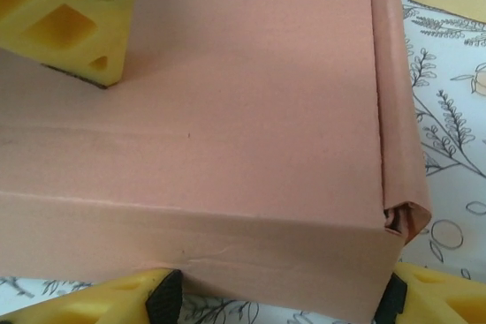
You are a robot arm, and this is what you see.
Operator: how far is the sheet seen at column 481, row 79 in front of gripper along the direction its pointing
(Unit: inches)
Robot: 2.5 in in the pointing direction.
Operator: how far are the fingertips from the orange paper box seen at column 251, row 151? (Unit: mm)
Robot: 41 mm from the fingertips.
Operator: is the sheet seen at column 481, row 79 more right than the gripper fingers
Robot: yes
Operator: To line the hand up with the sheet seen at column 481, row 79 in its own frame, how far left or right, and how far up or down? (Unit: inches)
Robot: Go 3.2 in right and 1.6 in up.
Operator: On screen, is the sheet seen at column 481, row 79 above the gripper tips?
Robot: Yes.
